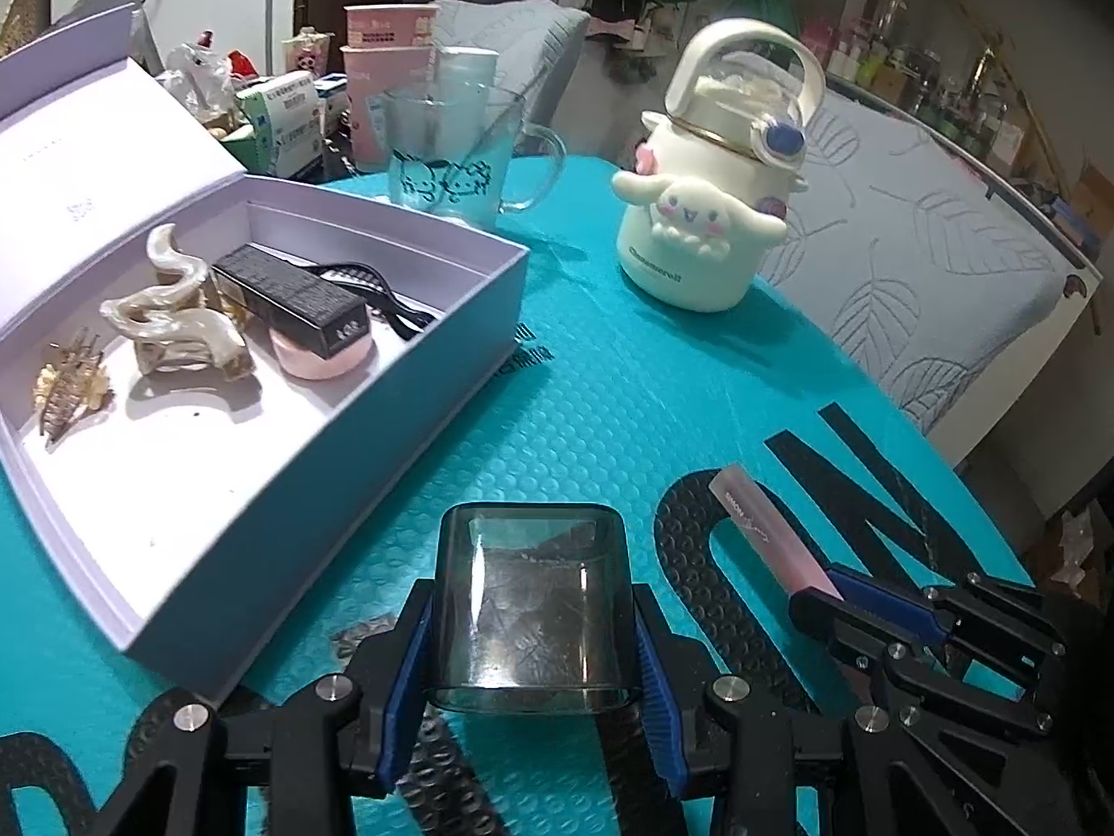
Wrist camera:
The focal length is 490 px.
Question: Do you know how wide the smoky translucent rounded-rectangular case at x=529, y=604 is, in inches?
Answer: 1.6 inches

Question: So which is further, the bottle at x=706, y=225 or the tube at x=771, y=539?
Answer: the bottle

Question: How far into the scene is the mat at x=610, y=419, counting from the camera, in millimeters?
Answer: 232 millimeters

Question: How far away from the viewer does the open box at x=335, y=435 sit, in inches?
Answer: 5.6 inches

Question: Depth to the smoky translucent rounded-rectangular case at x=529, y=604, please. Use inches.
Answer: 3.8 inches

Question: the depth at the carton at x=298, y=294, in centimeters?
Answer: 19.1 centimeters

